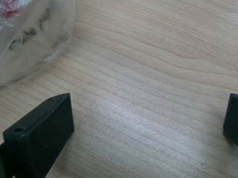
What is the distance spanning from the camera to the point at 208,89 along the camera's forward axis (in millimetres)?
104

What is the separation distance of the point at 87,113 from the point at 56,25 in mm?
61

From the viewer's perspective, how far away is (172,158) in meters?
0.089

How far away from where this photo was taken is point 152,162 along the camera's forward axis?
0.089 metres

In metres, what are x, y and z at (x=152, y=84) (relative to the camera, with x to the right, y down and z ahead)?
(0.023, -0.003, 0.109)

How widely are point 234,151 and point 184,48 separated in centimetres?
7.6

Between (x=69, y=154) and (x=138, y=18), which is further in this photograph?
(x=138, y=18)

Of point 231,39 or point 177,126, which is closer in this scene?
point 177,126

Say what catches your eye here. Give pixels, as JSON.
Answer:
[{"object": "plastic bag", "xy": [16, 41]}]

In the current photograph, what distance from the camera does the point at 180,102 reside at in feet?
0.334

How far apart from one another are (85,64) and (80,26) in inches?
1.53

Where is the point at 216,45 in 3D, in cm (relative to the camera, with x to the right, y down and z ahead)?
(7.5, -3.4, 11.7)

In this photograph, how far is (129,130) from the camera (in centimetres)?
9.8

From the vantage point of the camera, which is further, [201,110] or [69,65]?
[69,65]

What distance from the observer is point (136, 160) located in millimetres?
91

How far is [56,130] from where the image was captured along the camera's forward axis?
72mm

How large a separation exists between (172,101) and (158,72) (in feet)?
0.077

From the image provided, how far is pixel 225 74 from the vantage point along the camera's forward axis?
107 mm
